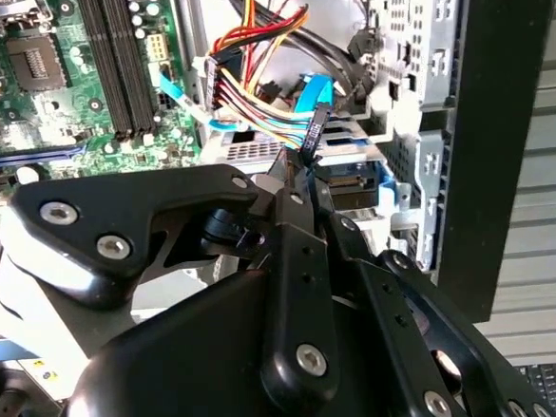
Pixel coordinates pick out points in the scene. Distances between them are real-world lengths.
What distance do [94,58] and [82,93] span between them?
0.035 m

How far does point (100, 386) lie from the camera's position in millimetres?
53

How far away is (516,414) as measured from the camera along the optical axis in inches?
3.20

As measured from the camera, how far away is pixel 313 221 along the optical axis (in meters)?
0.118

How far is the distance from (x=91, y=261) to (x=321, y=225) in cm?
8.0

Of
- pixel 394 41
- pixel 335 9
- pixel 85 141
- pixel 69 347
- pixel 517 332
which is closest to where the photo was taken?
pixel 69 347

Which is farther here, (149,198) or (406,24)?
(406,24)

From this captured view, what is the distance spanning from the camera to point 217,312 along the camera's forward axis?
73mm

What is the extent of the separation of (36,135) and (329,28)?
0.902 ft

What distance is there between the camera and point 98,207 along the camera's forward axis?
0.078m

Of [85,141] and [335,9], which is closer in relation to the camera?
[335,9]

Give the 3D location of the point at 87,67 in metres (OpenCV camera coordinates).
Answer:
(-0.159, -0.118, 0.307)

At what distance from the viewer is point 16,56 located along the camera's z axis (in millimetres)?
299

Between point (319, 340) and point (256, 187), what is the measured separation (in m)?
0.060

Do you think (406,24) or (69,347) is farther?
(406,24)

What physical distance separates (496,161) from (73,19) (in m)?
0.316

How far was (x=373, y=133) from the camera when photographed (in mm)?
273

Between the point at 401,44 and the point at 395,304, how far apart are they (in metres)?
0.167

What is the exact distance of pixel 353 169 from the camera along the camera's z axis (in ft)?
0.689

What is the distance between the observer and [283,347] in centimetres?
6.5

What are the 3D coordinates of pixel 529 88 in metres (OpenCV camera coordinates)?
(0.111, -0.053, 0.167)

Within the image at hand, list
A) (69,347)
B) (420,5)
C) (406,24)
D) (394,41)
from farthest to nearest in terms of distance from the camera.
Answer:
(394,41), (406,24), (420,5), (69,347)

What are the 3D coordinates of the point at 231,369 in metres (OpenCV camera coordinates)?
(-0.008, 0.028, 0.064)
